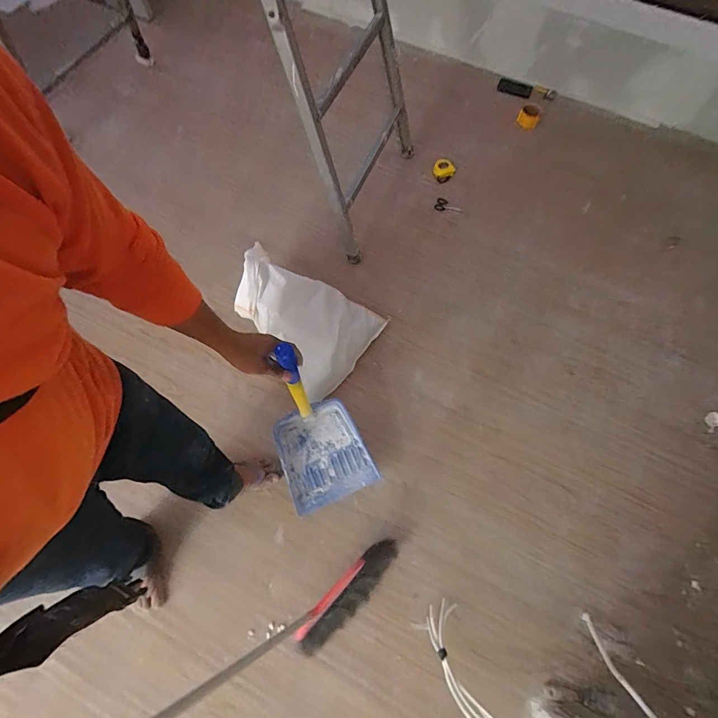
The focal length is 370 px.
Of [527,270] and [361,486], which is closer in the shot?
[361,486]

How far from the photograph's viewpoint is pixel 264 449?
3.964 feet

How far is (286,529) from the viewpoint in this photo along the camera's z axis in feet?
3.692

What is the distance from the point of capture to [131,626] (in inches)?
40.36

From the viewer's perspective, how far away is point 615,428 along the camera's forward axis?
3.986ft

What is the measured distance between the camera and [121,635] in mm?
1019

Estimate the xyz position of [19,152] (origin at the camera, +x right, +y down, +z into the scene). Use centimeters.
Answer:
(-19.7, -12.0, 21.7)

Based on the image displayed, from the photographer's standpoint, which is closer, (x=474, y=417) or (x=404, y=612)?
(x=404, y=612)

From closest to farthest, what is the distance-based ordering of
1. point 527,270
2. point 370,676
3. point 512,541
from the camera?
point 370,676
point 512,541
point 527,270

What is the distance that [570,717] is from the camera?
3.162 feet

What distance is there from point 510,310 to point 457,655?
3.558 ft

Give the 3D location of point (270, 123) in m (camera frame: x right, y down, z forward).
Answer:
(-0.350, -0.935, 1.483)

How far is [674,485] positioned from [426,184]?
4.389 feet

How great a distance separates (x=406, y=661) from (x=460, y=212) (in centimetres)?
151.8

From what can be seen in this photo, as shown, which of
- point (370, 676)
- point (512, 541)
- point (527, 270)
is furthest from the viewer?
point (527, 270)

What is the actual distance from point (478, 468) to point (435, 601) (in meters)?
0.396

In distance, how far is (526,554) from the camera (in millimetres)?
1107

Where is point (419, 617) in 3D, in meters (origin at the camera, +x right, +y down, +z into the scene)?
(0.168, 0.721, 1.044)

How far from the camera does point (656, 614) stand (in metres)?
1.054

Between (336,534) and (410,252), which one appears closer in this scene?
(336,534)

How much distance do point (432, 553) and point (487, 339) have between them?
2.379 ft

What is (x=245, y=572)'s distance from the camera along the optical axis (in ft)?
3.550

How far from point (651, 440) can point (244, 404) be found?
1336 millimetres
